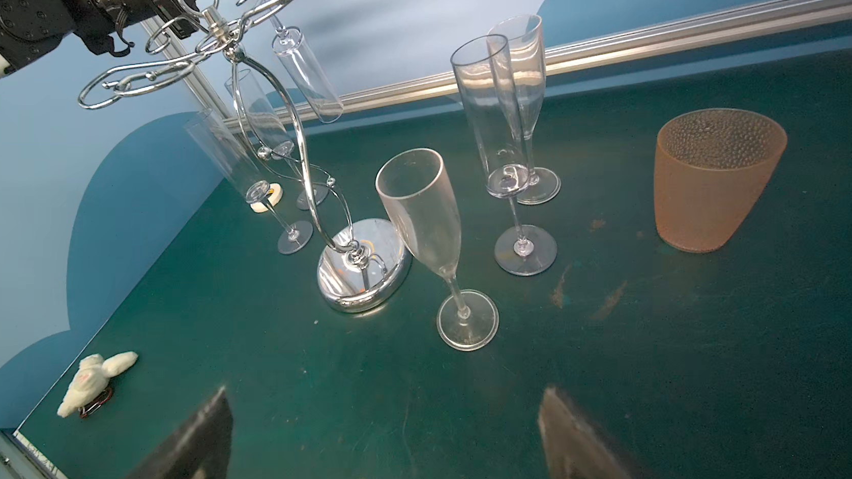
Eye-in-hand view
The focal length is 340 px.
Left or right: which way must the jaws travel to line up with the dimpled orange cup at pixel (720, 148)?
Right

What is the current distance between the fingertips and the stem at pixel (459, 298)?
~29.8 cm

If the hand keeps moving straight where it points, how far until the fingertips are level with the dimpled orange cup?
~24.1 cm

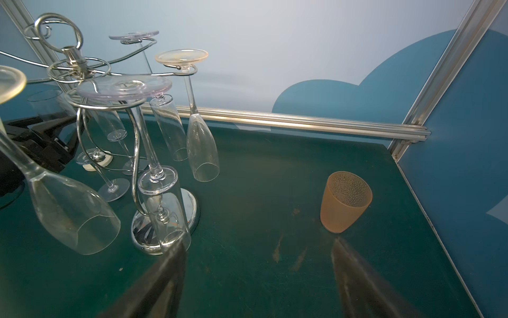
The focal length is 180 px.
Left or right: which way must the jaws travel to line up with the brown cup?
Right

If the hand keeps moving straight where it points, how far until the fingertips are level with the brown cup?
~21.7 cm

